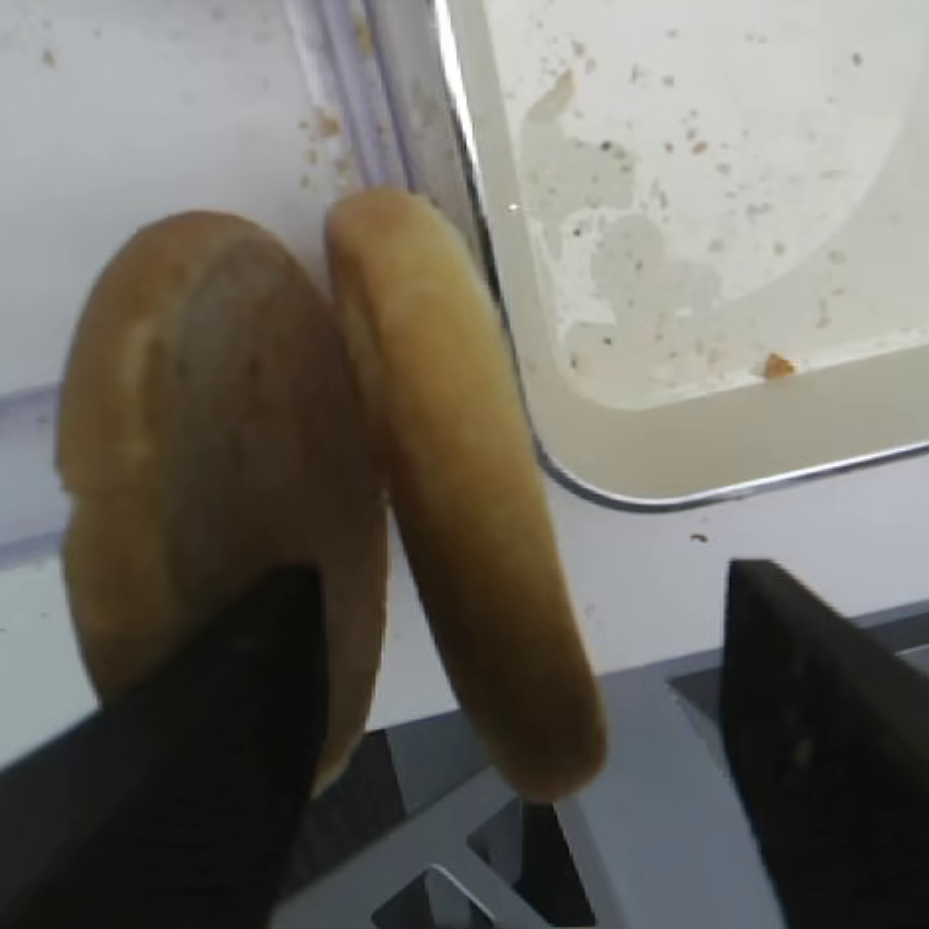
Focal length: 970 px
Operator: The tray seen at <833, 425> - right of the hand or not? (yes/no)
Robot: yes
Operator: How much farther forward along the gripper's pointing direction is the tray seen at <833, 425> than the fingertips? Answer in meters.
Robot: 0.075 m forward.
